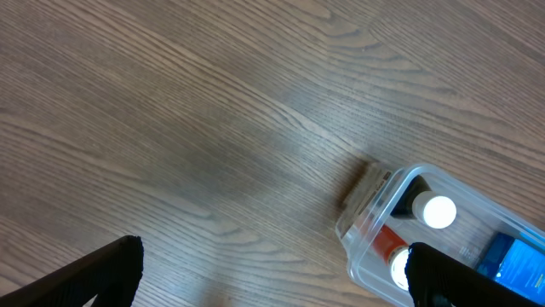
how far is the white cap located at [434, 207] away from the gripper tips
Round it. About 8 in
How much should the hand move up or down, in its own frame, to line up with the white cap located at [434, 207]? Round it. Down 3 in
